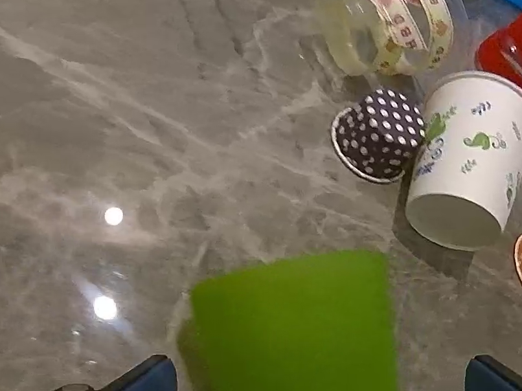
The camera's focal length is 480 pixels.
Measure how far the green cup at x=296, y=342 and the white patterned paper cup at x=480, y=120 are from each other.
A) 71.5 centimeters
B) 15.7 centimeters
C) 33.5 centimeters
B
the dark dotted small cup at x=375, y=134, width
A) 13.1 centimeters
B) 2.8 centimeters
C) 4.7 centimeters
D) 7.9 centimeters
C
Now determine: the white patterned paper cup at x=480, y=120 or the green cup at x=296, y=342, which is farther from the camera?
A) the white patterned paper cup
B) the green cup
A
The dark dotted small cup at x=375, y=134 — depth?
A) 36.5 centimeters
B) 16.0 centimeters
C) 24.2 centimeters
C
